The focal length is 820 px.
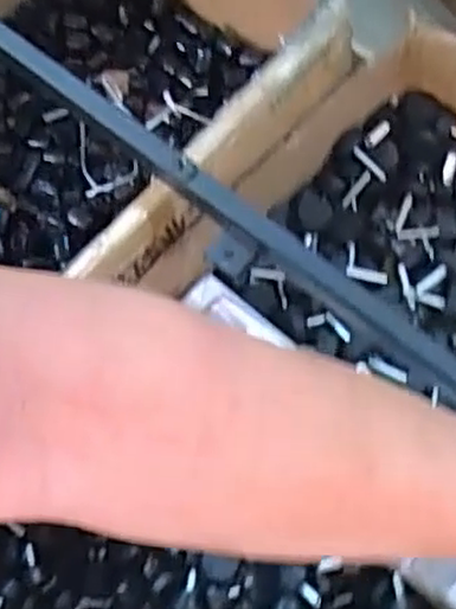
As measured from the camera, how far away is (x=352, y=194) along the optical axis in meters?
0.720

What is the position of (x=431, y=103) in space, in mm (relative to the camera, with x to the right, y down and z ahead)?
(177, -174, 702)

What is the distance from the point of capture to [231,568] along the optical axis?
23.97 inches

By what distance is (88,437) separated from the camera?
0.965 ft

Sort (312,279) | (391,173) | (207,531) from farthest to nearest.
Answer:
(391,173)
(312,279)
(207,531)

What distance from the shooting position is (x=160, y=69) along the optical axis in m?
0.789

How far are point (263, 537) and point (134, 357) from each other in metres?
0.095

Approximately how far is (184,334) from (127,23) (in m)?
0.568

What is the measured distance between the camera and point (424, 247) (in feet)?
2.350

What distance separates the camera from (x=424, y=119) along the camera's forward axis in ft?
2.318

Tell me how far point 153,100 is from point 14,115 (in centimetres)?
13.3

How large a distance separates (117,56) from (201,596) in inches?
19.53

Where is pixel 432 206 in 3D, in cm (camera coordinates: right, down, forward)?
(18.1, -8.6, 71.7)

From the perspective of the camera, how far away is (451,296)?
0.682 m

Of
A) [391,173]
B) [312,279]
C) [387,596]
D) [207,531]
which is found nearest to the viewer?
[207,531]

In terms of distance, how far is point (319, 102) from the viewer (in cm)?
63.0

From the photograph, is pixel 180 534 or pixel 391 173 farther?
pixel 391 173

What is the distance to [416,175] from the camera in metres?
0.712

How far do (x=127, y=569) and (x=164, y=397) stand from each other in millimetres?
369

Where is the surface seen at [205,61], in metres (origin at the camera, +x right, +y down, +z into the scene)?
(-0.021, -0.234, 0.784)

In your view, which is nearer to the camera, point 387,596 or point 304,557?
point 304,557

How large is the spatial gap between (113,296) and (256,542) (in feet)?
0.382
